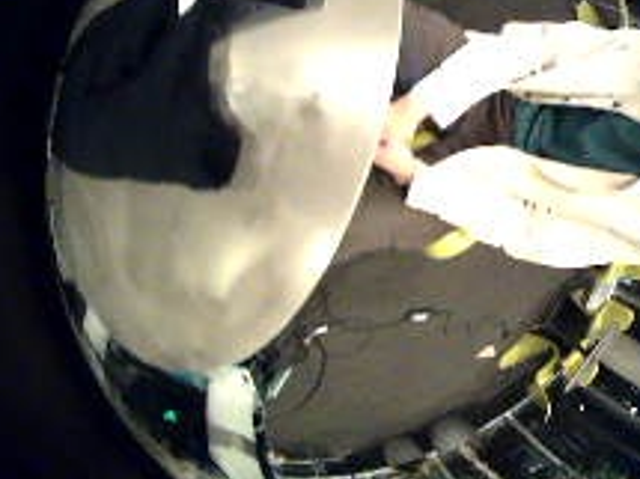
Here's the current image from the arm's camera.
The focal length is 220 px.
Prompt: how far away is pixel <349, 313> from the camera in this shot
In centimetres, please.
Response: 129.9 centimetres.

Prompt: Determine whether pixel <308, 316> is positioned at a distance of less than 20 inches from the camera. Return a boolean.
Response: False

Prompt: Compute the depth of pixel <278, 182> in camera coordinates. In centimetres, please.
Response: 23.5 centimetres.

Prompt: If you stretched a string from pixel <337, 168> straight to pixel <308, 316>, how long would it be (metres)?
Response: 1.187 metres.

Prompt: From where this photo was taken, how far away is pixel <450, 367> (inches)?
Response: 64.9 inches.

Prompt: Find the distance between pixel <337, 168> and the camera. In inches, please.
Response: 8.9 inches.

